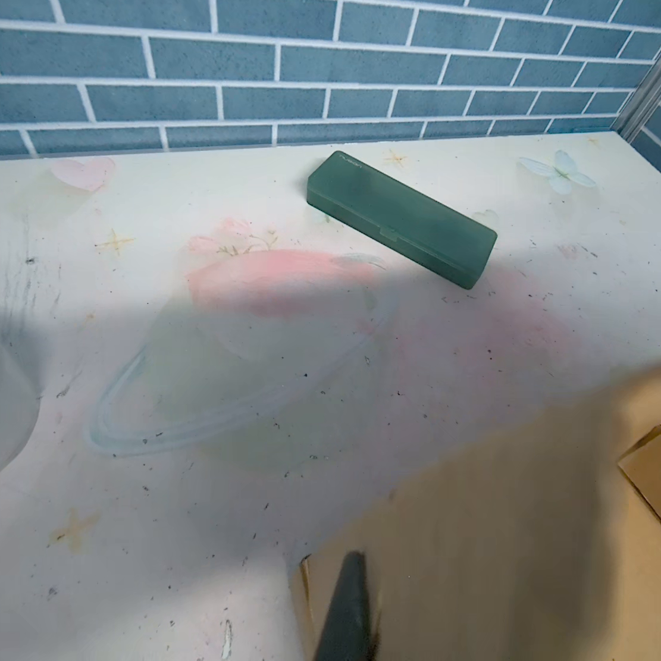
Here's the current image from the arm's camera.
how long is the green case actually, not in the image 19.7 cm.
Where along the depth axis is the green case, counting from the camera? 41.3 cm.
